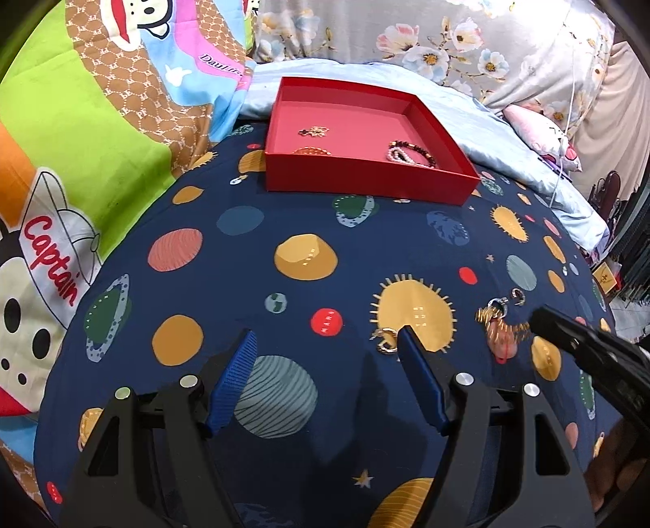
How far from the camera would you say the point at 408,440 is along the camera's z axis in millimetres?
111

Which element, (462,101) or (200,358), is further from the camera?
(462,101)

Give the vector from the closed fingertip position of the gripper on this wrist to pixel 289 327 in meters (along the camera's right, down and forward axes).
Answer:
(-0.022, 0.004, 0.020)

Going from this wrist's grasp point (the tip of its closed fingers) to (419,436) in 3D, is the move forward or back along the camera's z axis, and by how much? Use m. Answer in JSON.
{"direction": "back", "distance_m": 0.018}

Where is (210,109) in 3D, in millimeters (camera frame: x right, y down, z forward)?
(-168, -227, 286)

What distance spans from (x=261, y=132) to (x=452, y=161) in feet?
0.95

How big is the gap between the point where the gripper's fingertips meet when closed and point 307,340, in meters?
0.02

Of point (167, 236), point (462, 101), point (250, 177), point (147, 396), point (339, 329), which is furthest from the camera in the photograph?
point (462, 101)

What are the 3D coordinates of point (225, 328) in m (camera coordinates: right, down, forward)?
(-0.062, 0.040, 0.142)

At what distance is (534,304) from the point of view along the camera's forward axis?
189 millimetres

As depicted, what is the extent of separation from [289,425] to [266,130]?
1.289 feet

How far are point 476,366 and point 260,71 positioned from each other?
881 mm

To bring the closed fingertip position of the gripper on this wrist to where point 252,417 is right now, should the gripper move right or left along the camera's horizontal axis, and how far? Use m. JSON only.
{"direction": "left", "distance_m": 0.039}

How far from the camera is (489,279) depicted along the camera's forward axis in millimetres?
203

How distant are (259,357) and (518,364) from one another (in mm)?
198

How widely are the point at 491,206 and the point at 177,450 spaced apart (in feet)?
1.31

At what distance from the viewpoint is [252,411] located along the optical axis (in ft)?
0.37

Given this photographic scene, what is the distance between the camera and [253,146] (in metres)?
0.31

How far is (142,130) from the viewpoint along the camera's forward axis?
0.20 meters

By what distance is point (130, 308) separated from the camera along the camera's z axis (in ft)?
0.45

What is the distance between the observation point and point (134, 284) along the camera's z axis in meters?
0.15

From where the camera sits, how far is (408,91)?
0.71 metres

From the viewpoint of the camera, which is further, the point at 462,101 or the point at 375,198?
the point at 462,101

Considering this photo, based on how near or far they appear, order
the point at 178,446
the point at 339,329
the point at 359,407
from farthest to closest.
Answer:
the point at 339,329
the point at 359,407
the point at 178,446

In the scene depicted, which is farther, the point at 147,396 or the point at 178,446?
the point at 147,396

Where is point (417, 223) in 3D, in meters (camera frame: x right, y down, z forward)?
(0.092, -0.041, 0.236)

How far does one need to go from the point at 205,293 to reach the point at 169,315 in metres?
0.03
